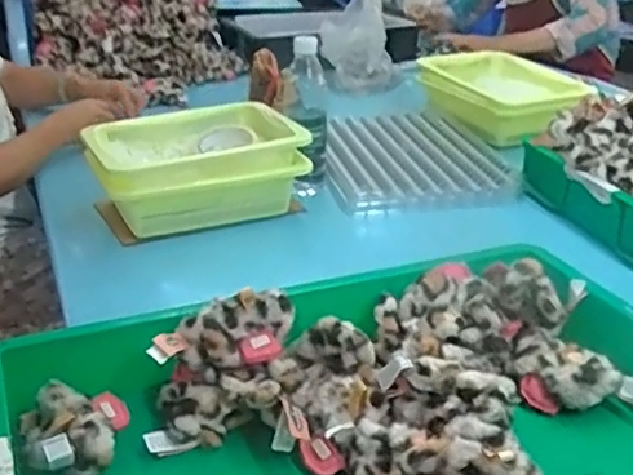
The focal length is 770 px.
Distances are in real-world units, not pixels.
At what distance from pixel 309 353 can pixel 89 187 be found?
0.598 metres

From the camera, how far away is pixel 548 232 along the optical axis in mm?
1120

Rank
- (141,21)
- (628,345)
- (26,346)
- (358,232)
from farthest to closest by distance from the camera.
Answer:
1. (141,21)
2. (358,232)
3. (628,345)
4. (26,346)

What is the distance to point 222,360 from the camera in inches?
25.40

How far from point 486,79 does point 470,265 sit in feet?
2.987

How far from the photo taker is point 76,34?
1.764m

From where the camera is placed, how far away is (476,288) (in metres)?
0.748

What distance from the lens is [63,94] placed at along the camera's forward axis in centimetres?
154.8

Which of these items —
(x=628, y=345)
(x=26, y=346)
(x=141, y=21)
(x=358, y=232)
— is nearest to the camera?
(x=26, y=346)

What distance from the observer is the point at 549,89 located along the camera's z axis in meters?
1.608

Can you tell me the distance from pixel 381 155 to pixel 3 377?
2.593 feet

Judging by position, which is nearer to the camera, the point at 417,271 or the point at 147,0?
the point at 417,271

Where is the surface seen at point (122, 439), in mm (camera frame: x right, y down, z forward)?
(-159, 165, 618)

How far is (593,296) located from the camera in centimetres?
74.5

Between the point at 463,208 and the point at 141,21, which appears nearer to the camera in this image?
the point at 463,208

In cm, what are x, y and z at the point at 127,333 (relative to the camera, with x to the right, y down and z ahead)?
(-16.7, 8.5, 67.0)

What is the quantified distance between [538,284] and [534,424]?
0.431 ft

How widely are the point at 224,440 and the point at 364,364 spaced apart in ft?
0.469

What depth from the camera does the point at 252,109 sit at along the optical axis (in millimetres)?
1159

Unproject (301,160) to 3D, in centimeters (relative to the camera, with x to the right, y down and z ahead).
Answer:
(-2.1, -10.5, 105.6)

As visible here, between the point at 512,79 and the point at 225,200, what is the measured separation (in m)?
0.822

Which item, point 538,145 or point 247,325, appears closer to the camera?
point 247,325

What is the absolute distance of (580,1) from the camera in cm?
203.9
